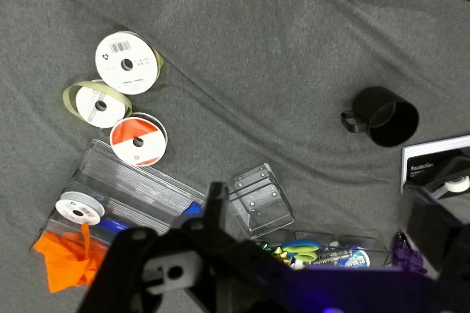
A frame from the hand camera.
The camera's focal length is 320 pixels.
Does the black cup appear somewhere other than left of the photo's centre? yes
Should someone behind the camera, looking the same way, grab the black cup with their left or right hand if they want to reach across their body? left
